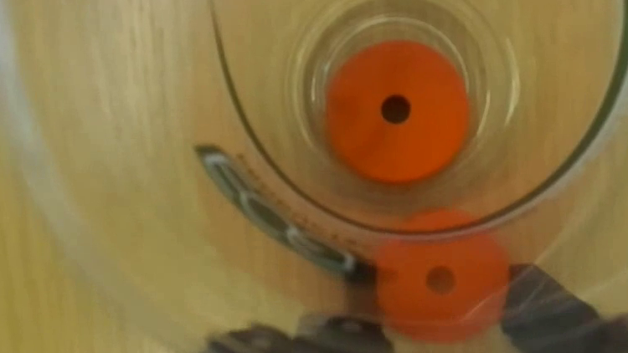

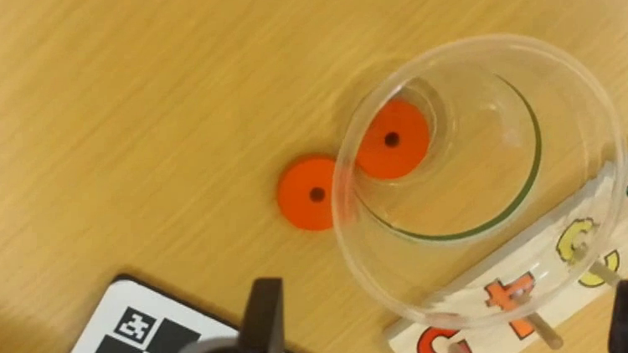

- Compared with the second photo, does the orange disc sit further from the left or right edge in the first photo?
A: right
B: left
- B: left
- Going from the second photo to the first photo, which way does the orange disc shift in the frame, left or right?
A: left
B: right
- B: right
